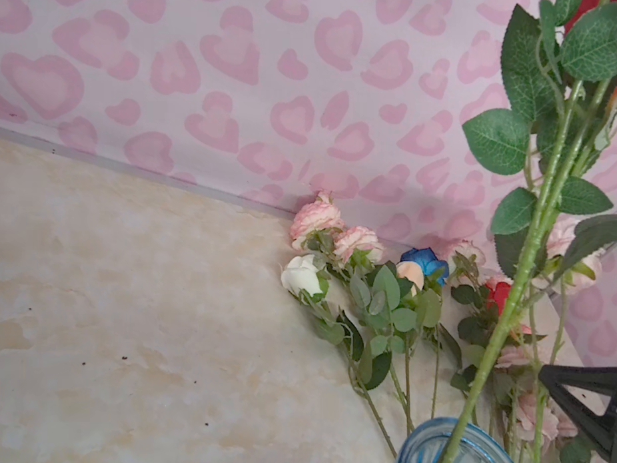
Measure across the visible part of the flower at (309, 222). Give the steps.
Real size ≈ 6.9 cm
Endpoints: (289, 233), (336, 208)
Size in pixels = √((336 − 289)² + (233 − 208)²) = 53 px
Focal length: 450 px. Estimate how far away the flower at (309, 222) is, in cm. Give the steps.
Depth = focal length × real size ÷ size in pixels = 450 × 6.9 ÷ 53 = 58.6 cm
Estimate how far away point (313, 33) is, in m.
0.508
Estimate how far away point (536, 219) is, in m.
0.225
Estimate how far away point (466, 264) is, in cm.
71.1
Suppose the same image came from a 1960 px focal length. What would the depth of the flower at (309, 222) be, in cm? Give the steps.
Depth = focal length × real size ÷ size in pixels = 1960 × 6.9 ÷ 53 = 255.2 cm
